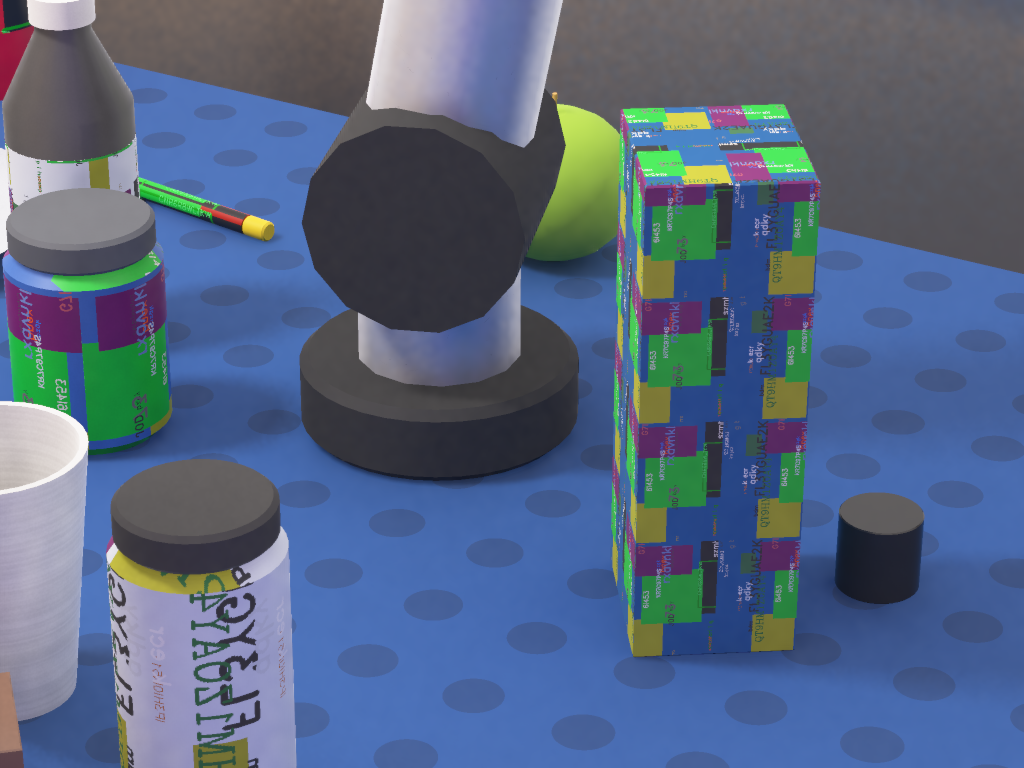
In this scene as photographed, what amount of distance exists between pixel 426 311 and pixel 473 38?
12.1 cm

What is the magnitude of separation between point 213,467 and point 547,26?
29.2cm

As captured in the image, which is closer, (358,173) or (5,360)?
(358,173)

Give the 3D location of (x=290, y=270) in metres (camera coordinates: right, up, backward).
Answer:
(-0.111, 0.057, -1.469)

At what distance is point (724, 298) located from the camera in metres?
1.08

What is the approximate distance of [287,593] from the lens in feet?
3.33

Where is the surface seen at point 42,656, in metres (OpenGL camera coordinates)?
(-0.176, -0.102, -1.098)

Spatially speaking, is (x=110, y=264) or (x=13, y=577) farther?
(x=110, y=264)

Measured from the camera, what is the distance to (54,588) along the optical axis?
1.09m

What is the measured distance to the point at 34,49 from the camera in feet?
4.34

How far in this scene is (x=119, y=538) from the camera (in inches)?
39.07

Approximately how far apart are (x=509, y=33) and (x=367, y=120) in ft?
0.24

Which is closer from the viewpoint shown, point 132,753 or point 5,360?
point 132,753

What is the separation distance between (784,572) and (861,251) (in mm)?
388

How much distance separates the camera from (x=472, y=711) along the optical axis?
1116 mm

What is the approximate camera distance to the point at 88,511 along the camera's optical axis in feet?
4.11

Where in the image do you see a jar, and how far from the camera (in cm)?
(89, 313), 125.8 cm

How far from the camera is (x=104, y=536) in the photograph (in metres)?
1.23
